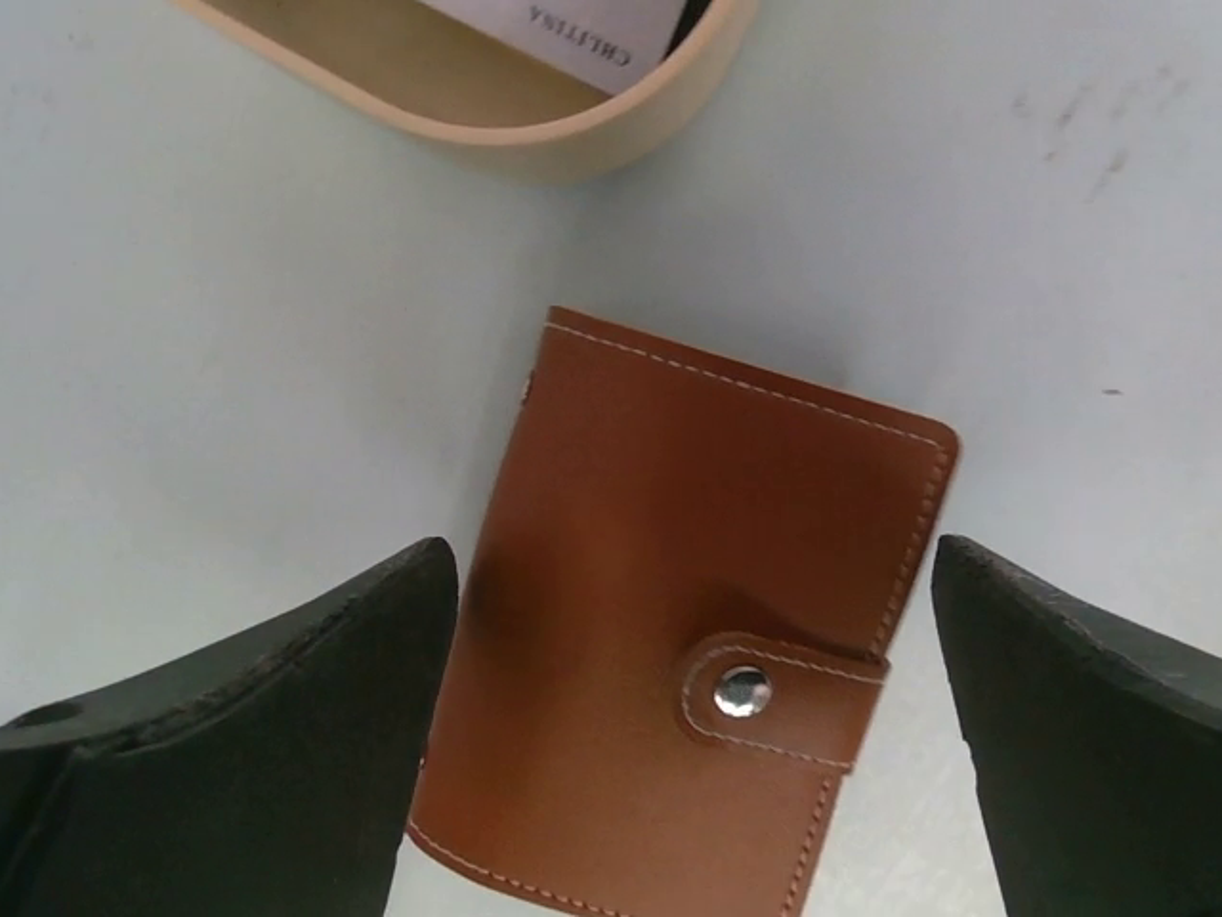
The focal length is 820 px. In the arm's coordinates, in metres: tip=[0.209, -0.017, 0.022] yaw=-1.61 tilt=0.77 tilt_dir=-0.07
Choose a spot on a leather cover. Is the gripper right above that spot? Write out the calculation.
Leather cover: at (716, 497)
Spot straight below the gripper: (692, 559)
Error right in the image ≈ 0.003 m
Error up in the image ≈ 0.013 m
Image right, in the arm's axes = (cos(yaw), sin(yaw)) = (cos(-1.61), sin(-1.61)) = (-0.039, -0.999)
Image up, in the arm's axes = (-sin(yaw), cos(yaw)) = (0.999, -0.039)
Move = error right × image right + error up × image up = 0.003 × (-0.039, -0.999) + 0.013 × (0.999, -0.039) = (0.013, -0.004) m
Goal = tip + move = (0.209, -0.017) + (0.013, -0.004) = (0.222, -0.021) m
Distance to move = √(0.013² + (-0.004)²) = 0.014 m
Lined up (within 0.02 m)? 0.014 < 0.02, so yes
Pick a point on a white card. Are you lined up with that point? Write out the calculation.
White card: at (627, 46)
Spot straight below the gripper: (692, 559)
Error right in the image ≈ -0.011 m
Error up in the image ≈ 0.091 m
Image right, in the arm's axes = (cos(yaw), sin(yaw)) = (cos(-1.61), sin(-1.61)) = (-0.039, -0.999)
Image up, in the arm's axes = (-sin(yaw), cos(yaw)) = (0.999, -0.039)
Move = error right × image right + error up × image up = -0.011 × (-0.039, -0.999) + 0.091 × (0.999, -0.039) = (0.091, 0.007) m
Goal = tip + move = (0.209, -0.017) + (0.091, 0.007) = (0.300, -0.010) m
Distance to move = √(0.091² + 0.007²) = 0.091 m
Lined up (within 0.02 m)? 0.091 ≥ 0.02, so no
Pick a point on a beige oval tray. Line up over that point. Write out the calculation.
Beige oval tray: at (384, 52)
Spot straight below the gripper: (692, 559)
Error right in the image ≈ -0.056 m
Error up in the image ≈ 0.093 m
Image right, in the arm's axes = (cos(yaw), sin(yaw)) = (cos(-1.61), sin(-1.61)) = (-0.039, -0.999)
Image up, in the arm's axes = (-sin(yaw), cos(yaw)) = (0.999, -0.039)
Move = error right × image right + error up × image up = -0.056 × (-0.039, -0.999) + 0.093 × (0.999, -0.039) = (0.095, 0.052) m
Goal = tip + move = (0.209, -0.017) + (0.095, 0.052) = (0.304, 0.035) m
Distance to move = √(0.095² + 0.052²) = 0.108 m
Lined up before moving (within 0.02 m)? 0.108 ≥ 0.02, so no
